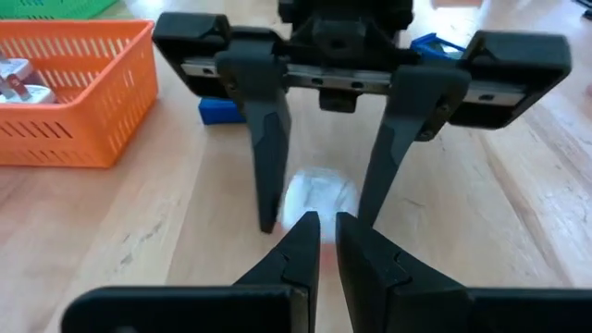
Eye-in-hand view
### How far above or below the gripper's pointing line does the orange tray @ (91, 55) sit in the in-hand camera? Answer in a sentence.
To bring the jaws onto the orange tray @ (91, 55) vertically in the wrist view, the gripper should travel 0.060 m up.

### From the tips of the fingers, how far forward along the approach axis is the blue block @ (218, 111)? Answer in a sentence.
In the pointing direction, the distance still to close between the jaws and the blue block @ (218, 111) is 0.121 m.

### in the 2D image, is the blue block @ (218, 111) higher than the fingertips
Yes.

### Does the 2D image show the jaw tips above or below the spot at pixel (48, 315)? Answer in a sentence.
The jaw tips appear above the spot at pixel (48, 315) in the 2D image.

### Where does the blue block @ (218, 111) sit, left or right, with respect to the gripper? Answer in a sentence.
With respect to the fingers, the blue block @ (218, 111) is located on the left.

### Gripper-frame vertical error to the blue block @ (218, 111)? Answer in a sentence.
The up/down offset of the blue block @ (218, 111) from the tool axis, in the tool frame, is 0.021 m up.

